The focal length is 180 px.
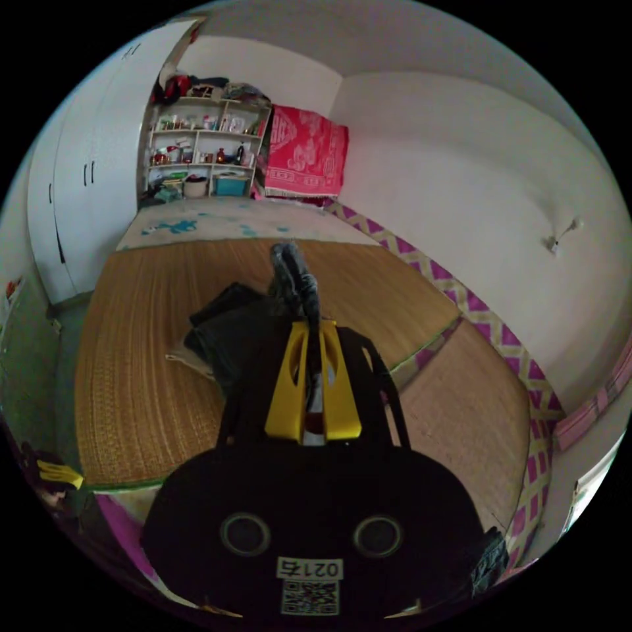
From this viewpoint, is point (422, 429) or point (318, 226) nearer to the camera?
point (422, 429)

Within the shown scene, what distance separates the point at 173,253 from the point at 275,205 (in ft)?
4.982

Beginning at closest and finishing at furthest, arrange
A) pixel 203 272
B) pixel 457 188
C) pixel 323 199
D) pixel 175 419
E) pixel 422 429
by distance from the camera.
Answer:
pixel 175 419 < pixel 422 429 < pixel 203 272 < pixel 457 188 < pixel 323 199

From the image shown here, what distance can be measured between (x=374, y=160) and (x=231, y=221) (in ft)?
5.696

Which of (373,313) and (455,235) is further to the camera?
(455,235)

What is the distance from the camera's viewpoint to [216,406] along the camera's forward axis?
1.229 ft

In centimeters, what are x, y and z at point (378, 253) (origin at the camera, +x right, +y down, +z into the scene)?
(56.2, -58.5, 153.6)

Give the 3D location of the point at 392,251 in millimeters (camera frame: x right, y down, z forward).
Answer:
(816, -718, 1775)

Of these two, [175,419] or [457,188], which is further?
[457,188]

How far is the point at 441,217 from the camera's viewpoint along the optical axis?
4.267 ft

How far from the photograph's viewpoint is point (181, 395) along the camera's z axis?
14.08 inches

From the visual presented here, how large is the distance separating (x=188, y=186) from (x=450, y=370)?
9.288 ft

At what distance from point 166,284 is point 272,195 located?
1874mm

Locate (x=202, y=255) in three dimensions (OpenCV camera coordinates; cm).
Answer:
(-56.0, -31.7, 79.0)

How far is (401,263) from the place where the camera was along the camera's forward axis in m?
1.576

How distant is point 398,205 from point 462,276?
0.945 meters

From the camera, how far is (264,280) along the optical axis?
0.786 meters

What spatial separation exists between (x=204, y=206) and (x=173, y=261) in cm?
109.9

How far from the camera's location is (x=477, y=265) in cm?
116.9

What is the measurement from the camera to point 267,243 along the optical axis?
41.76 inches

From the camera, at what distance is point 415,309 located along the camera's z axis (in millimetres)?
1012

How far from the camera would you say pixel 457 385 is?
671 mm

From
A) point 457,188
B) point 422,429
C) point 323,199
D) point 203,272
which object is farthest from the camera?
point 323,199
